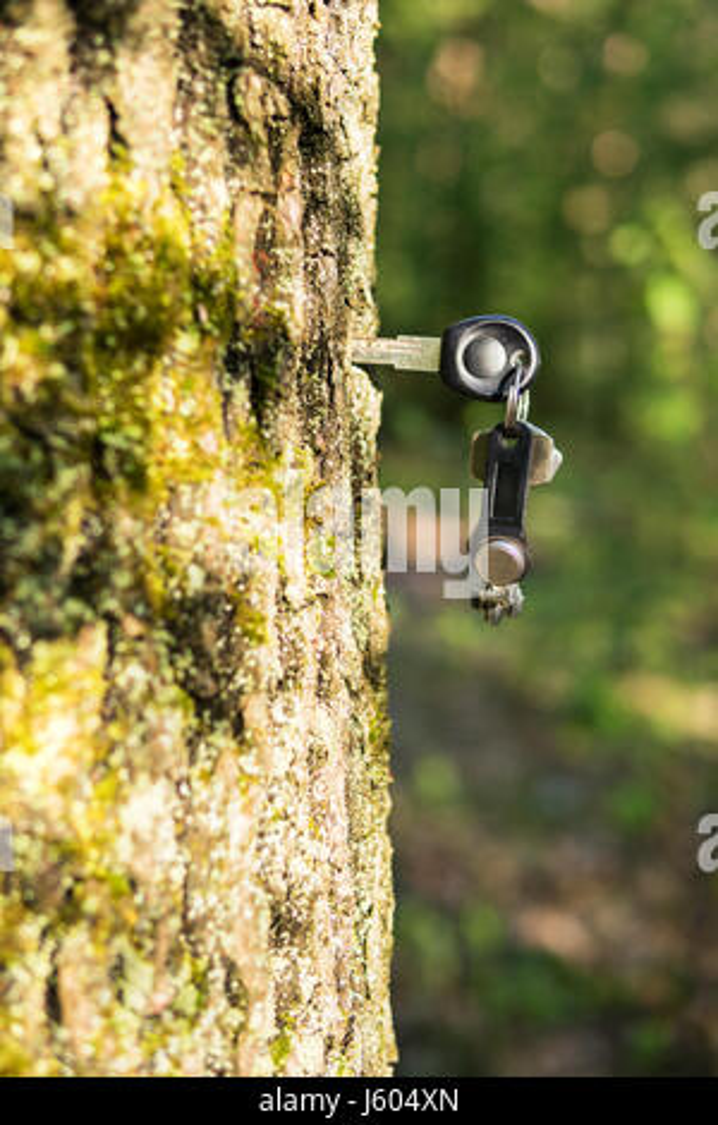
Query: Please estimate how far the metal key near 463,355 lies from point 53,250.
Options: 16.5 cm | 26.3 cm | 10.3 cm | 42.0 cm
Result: 16.5 cm
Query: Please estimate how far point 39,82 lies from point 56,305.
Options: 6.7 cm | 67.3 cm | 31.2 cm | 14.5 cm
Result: 6.7 cm
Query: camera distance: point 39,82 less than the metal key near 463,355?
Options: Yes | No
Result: Yes
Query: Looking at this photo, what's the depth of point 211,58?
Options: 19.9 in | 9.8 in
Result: 19.9 in
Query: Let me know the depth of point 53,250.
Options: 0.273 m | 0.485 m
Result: 0.485 m
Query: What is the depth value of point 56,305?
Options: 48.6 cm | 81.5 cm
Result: 48.6 cm
